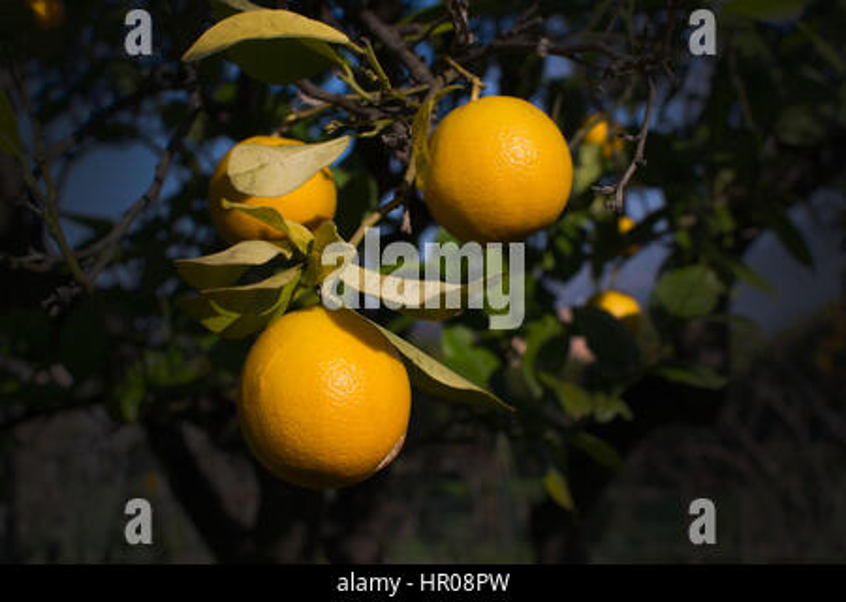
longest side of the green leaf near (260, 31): 7 centimeters.
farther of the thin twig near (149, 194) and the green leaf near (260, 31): The thin twig.
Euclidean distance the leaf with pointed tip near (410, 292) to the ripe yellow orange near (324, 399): 6 centimeters.
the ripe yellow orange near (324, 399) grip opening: 8 centimeters.
